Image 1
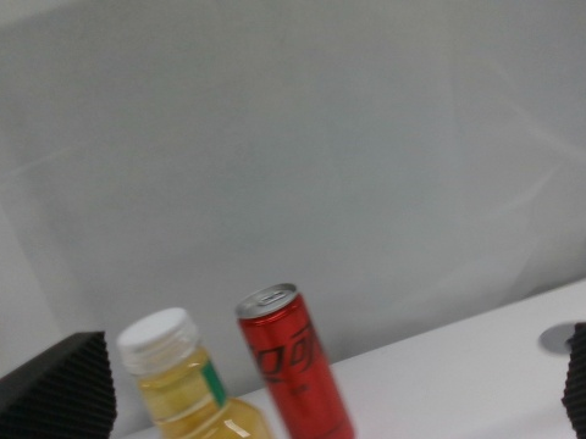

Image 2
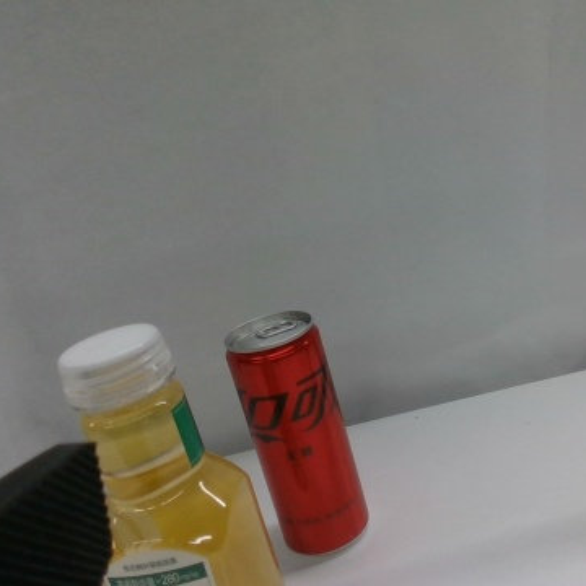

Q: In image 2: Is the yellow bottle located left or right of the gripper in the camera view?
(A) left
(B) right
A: (A) left
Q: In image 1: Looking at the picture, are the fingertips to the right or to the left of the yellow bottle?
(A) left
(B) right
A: (B) right
